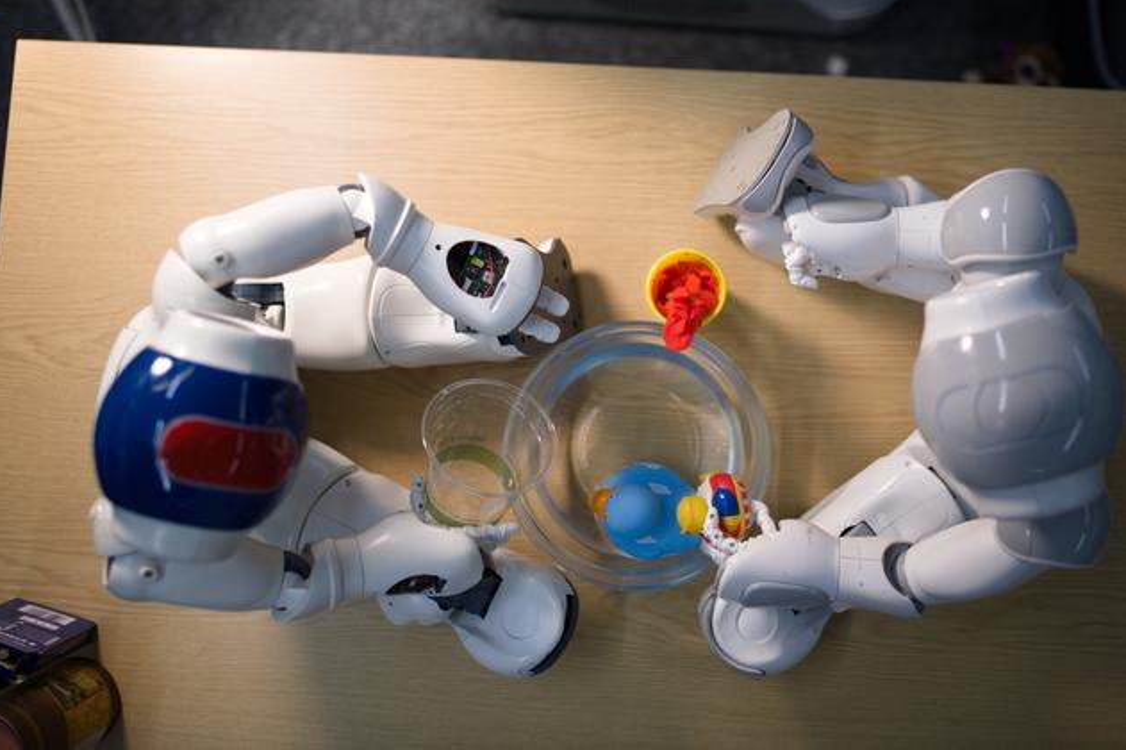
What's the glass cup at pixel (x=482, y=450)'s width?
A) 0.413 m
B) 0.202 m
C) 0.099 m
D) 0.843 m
C
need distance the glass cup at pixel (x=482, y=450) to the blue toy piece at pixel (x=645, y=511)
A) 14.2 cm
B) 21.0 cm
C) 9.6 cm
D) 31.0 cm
A
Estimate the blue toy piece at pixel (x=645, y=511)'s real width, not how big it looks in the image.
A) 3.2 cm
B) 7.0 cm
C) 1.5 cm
B
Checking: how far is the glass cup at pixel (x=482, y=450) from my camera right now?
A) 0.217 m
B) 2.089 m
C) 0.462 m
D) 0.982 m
D
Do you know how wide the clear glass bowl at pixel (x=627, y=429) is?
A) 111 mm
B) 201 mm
B
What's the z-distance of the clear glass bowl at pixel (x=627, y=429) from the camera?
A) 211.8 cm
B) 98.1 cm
B
